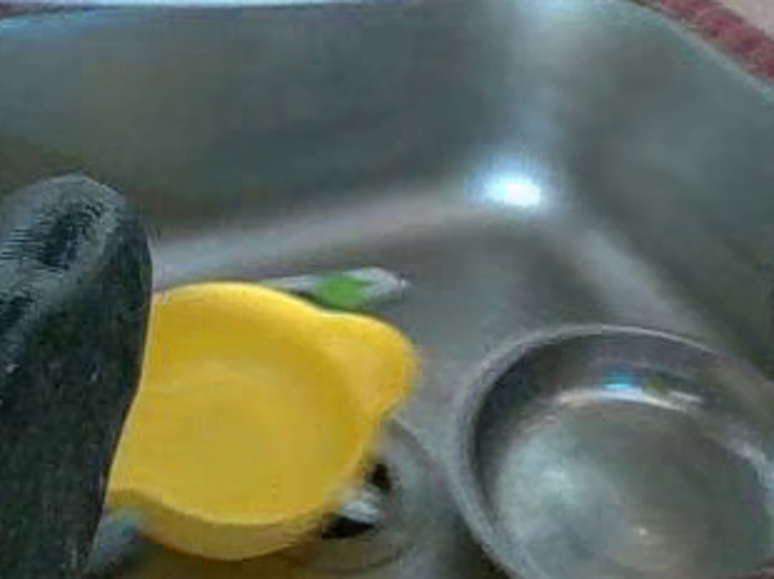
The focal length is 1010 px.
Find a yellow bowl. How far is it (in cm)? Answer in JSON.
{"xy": [238, 415], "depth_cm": 37.7}
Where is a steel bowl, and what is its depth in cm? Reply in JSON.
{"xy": [650, 465], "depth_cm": 43.4}
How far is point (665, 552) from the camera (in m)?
0.40
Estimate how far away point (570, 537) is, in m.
0.40
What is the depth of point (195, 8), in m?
0.42
